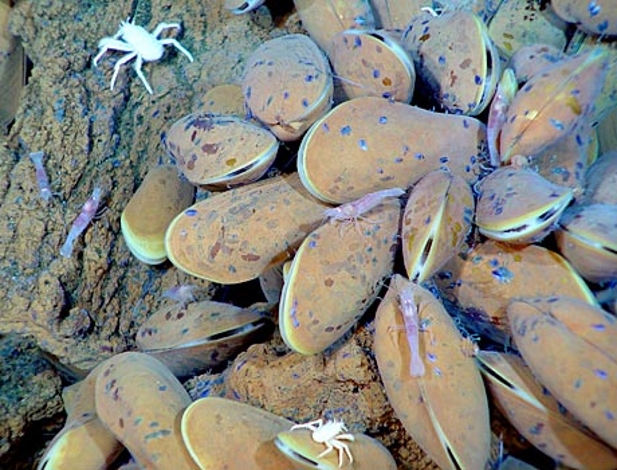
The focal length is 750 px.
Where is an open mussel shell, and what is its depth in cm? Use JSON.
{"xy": [385, 148], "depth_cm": 48.1}
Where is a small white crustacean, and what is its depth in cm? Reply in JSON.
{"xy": [138, 47], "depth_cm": 59.4}
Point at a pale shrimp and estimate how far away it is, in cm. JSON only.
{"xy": [81, 222], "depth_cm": 55.0}
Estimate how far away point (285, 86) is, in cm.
50.0
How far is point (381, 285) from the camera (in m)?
0.47
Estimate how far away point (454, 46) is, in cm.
51.3
